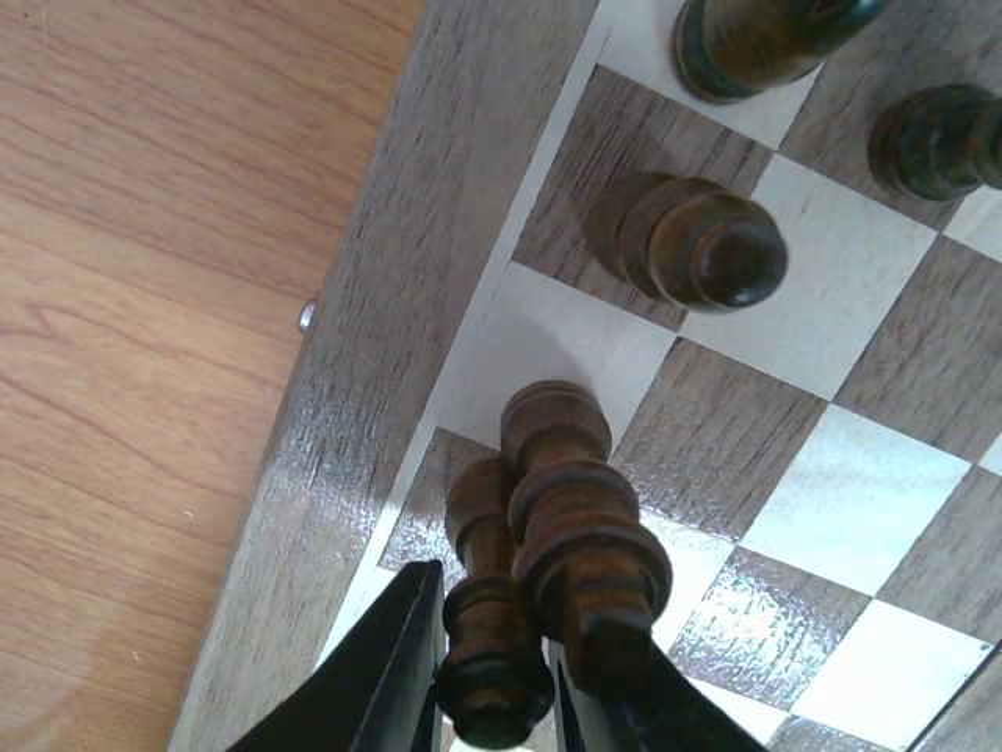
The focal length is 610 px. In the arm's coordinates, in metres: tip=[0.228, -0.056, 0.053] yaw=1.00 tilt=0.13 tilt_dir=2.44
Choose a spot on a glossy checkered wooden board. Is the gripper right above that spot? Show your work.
Glossy checkered wooden board: pixel (808, 445)
Spot straight below the gripper: (499, 599)
Error right in the picture ≈ 0.055 m
Error up in the picture ≈ 0.018 m
Picture right, in the arm's axes = (cos(yaw), sin(yaw)) = (cos(1.00), sin(1.00)) = (0.540, 0.841)
Picture up, in the arm's axes = (-sin(yaw), cos(yaw)) = (-0.841, 0.540)
Move = error right * picture right + error up * picture up = 0.055 * (0.540, 0.841) + 0.018 * (-0.841, 0.540) = (0.015, 0.056) m
Target = tip + move = (0.228, -0.056) + (0.015, 0.056) = (0.243, 0.000) m
Length of the move = sqrt(0.015^2 + 0.056^2) = 0.058 m
Lined up (within 0.02 m)? 0.058 >= 0.02, so no
